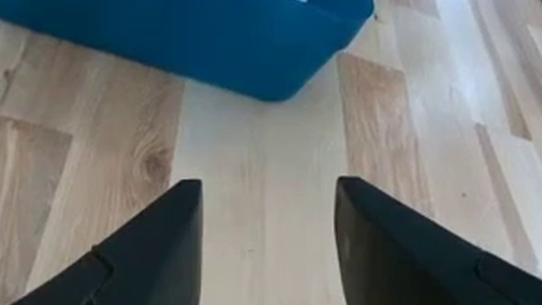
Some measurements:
Would you say the spot at column 399, row 0 or the tray located at column 164, row 4 is farther from the camera?
=> Of the spot at column 399, row 0 and the tray located at column 164, row 4, the one sitting further away is the spot at column 399, row 0.
Would you say the spot at column 67, row 0 or the spot at column 393, row 171 is farther from the camera?
=> Of the spot at column 67, row 0 and the spot at column 393, row 171, the one sitting further away is the spot at column 393, row 171.
Would you say the spot at column 83, row 302 or the spot at column 52, row 40 is farther from the camera?
=> Of the spot at column 83, row 302 and the spot at column 52, row 40, the one sitting further away is the spot at column 52, row 40.
Would you say the spot at column 451, row 60 or the spot at column 167, row 112 is farther from the camera?
=> Of the spot at column 451, row 60 and the spot at column 167, row 112, the one sitting further away is the spot at column 451, row 60.
Any idea how far the spot at column 167, row 112 is from the spot at column 83, row 302? Answer in metres.
=> Measured in 3D, the distance from the spot at column 167, row 112 to the spot at column 83, row 302 is 0.216 meters.
how far apart the tray located at column 164, row 4 and the spot at column 399, row 0
Answer in metres.
=> In the real scene, the tray located at column 164, row 4 and the spot at column 399, row 0 are separated by 0.227 meters, point to point.
How far off is the spot at column 67, row 0 from the spot at column 451, row 60? Answer in metres.
=> The segment joining the spot at column 451, row 60 and the spot at column 67, row 0 has a length of 0.262 meters.
